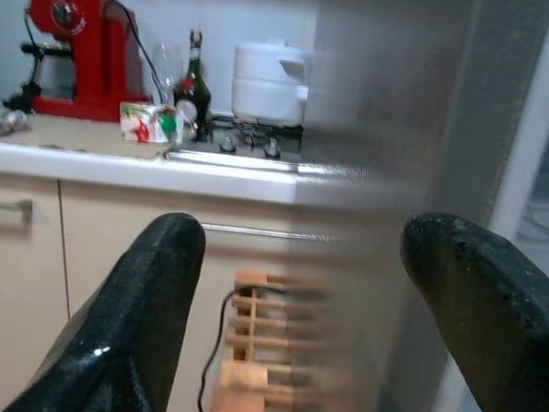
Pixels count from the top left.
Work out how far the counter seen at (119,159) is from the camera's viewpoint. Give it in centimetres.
56.4 centimetres
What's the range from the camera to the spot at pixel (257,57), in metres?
0.828 metres
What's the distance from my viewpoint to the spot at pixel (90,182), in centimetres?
57.5 centimetres
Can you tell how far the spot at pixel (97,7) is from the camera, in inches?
32.0 inches
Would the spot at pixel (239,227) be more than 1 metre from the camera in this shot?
no
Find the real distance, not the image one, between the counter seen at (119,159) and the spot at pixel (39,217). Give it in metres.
0.174 metres
